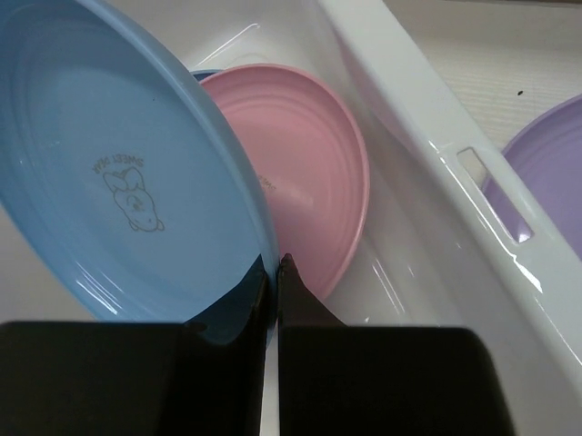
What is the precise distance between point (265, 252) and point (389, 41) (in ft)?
0.344

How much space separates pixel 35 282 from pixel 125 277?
264 millimetres

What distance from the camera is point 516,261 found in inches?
4.69

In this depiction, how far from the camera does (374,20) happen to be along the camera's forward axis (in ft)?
0.511

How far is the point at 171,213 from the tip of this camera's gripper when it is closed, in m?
0.062

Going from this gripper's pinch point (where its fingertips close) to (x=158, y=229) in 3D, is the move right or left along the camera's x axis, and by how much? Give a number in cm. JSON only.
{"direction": "left", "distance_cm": 6.3}

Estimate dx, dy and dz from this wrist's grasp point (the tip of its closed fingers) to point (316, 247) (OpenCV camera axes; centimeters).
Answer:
(2.2, -0.1, 7.6)

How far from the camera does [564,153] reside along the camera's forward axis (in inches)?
9.53

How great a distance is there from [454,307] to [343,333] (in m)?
0.244

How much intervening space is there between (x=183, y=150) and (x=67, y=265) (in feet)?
0.447

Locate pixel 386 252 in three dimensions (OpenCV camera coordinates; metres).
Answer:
(0.071, 0.022, 0.269)

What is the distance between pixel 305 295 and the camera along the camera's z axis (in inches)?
3.86

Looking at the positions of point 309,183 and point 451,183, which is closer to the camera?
point 451,183

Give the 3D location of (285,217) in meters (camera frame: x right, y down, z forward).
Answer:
(-0.004, -0.004, 0.240)

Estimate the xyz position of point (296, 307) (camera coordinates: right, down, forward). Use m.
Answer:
(0.001, 0.021, 0.089)

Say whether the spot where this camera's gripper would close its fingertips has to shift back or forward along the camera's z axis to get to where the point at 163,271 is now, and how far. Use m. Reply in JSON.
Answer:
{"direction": "forward", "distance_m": 0.053}

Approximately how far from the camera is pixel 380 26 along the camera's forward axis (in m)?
0.154

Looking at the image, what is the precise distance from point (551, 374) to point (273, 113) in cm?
21.5

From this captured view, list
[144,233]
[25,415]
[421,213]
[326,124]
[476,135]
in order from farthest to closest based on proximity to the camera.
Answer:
[421,213] > [326,124] > [144,233] > [476,135] > [25,415]

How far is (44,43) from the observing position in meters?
0.148

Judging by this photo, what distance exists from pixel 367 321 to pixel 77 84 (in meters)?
0.234

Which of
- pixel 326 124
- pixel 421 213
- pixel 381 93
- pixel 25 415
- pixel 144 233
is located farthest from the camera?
pixel 421 213

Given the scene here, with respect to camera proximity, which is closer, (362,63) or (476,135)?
(476,135)

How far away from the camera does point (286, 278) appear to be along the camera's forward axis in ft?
0.369

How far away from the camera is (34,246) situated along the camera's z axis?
0.220 meters

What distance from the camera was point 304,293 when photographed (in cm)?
10.0
